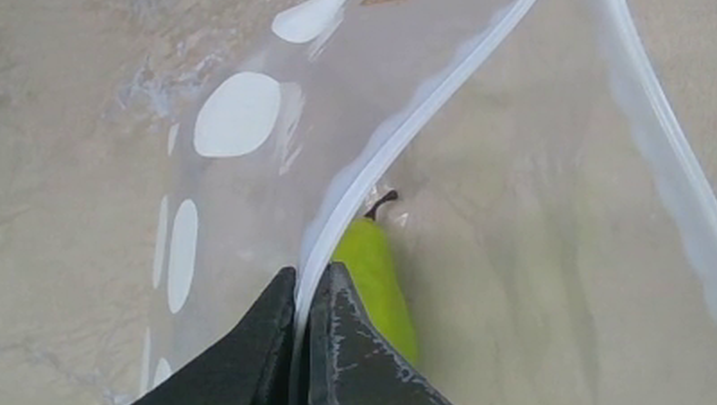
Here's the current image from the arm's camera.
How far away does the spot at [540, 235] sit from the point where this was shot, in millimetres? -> 351 mm
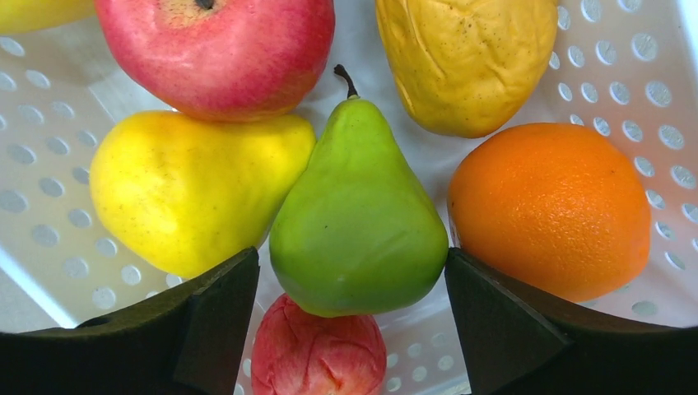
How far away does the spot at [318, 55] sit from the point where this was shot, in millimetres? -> 116 mm
